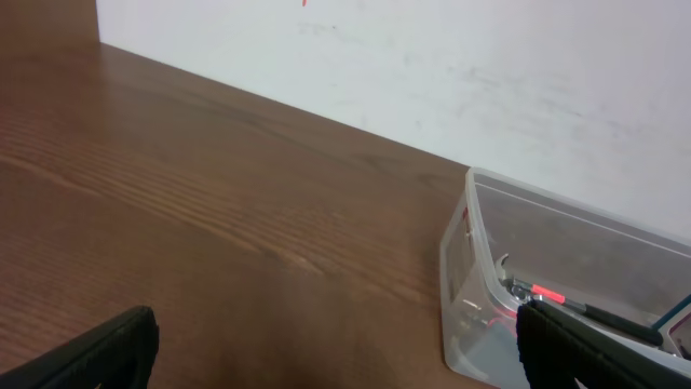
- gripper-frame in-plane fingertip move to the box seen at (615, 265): 305 millimeters right, 173 millimeters down
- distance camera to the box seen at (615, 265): 395 millimeters
